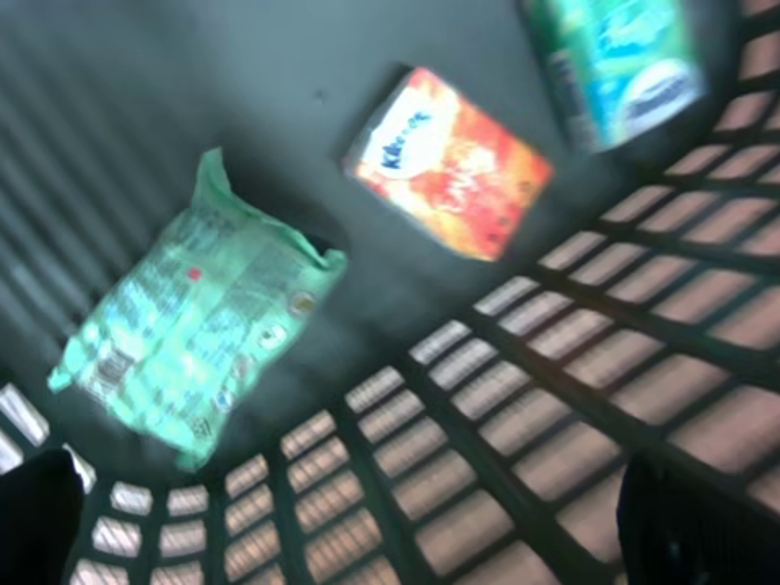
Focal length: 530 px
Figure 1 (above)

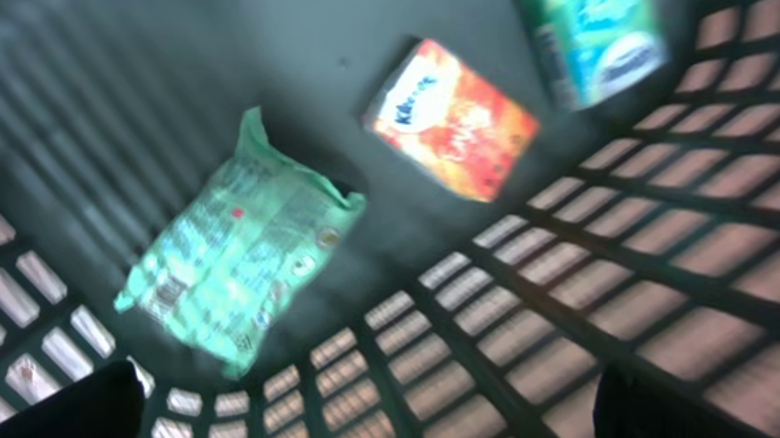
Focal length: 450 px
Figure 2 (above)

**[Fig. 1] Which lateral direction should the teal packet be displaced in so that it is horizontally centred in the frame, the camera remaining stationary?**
right

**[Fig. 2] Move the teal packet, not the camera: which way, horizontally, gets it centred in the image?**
right

